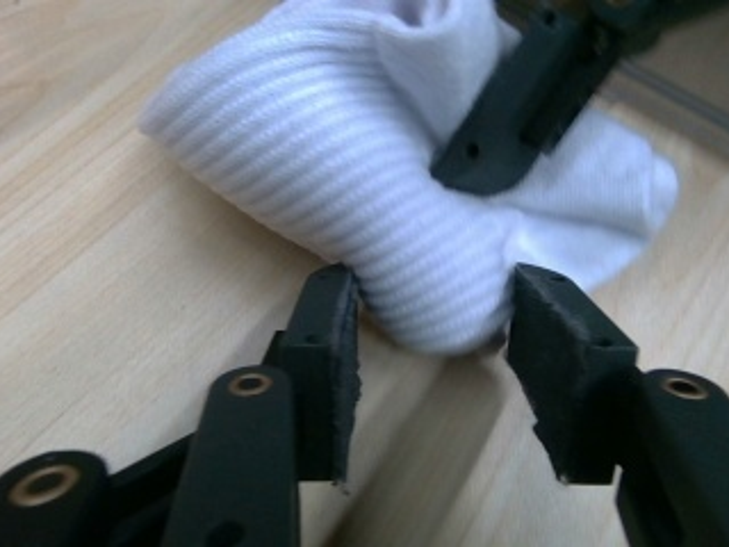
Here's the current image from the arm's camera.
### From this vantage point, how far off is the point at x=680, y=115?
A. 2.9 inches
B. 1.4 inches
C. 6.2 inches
C

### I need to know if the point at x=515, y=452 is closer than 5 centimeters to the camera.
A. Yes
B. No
B

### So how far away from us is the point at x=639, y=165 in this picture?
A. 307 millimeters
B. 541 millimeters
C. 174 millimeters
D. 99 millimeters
D

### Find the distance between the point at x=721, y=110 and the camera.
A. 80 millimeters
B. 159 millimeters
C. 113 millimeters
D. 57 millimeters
B

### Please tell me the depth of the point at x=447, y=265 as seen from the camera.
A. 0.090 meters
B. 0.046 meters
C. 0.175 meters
A

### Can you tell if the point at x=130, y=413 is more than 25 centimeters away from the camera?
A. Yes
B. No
B

